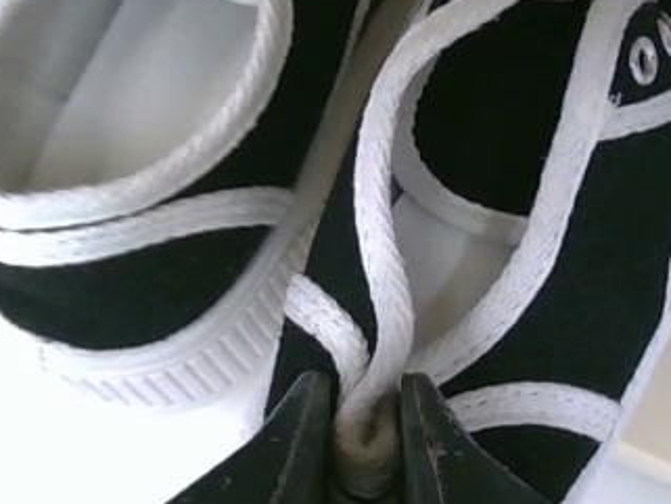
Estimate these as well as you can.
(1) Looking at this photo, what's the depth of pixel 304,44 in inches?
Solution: Approx. 6.6 inches.
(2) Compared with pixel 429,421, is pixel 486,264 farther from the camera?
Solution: Yes.
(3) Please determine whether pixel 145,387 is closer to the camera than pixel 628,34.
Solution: No.
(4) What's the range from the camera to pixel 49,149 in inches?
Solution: Approx. 7.8 inches.
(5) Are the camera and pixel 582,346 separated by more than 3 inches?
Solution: Yes.
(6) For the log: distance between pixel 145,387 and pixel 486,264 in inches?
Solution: Approx. 3.2 inches.
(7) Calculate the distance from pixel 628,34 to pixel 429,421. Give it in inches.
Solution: Approx. 3.8 inches.
